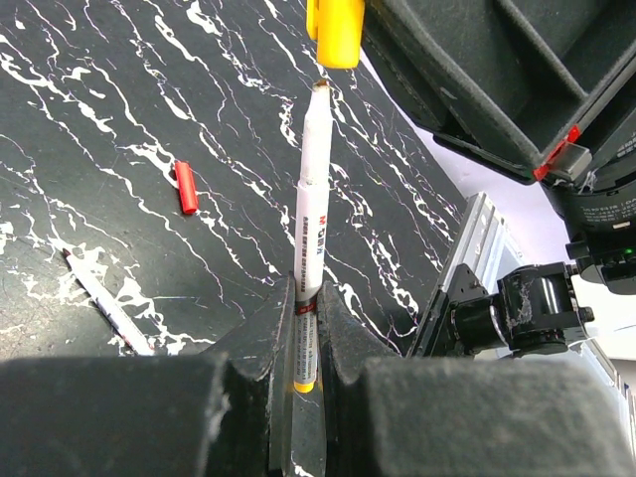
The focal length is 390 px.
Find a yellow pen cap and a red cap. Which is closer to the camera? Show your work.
Yellow pen cap: pixel (335, 30), depth ≈ 9.4 cm
Red cap: pixel (187, 186), depth ≈ 31.4 cm
Depths: 9.4 < 31.4
Closer: yellow pen cap
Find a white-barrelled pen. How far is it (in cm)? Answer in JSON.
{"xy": [309, 209], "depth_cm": 12.2}
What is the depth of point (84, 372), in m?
0.033
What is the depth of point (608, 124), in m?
0.125
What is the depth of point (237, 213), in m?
0.348
